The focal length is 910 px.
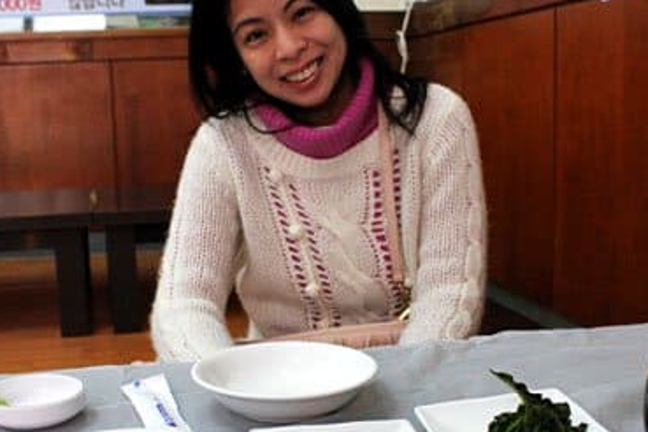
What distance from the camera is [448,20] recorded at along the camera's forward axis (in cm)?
340

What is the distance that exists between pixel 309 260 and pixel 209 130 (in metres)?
0.26

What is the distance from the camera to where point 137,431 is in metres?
0.77

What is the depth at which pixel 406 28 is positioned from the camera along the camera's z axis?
4.03m

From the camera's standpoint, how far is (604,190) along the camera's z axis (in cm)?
231

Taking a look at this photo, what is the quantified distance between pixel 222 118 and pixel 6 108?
2.88 meters

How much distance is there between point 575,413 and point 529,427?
0.34 ft

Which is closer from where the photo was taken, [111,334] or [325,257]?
[325,257]

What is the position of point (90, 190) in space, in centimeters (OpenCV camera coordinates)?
(-99, -11, 389)

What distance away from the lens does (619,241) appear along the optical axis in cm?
224

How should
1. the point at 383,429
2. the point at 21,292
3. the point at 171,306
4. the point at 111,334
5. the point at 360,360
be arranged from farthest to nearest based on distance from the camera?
1. the point at 21,292
2. the point at 111,334
3. the point at 171,306
4. the point at 360,360
5. the point at 383,429

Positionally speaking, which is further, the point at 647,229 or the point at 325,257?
the point at 647,229

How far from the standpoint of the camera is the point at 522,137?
2.80m

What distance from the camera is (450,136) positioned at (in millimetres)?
1476

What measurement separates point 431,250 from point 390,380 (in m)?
0.52

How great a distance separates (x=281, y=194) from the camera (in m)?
1.46

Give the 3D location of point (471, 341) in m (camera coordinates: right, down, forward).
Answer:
(0.17, 0.15, 1.07)

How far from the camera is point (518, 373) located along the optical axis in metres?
0.98

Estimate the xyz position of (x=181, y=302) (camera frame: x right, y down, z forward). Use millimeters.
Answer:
(-210, 128, 1343)

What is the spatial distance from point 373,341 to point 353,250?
165 millimetres

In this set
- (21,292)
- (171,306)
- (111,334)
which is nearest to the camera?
(171,306)

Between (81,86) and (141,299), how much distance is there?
1.27 meters

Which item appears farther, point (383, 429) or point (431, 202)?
point (431, 202)
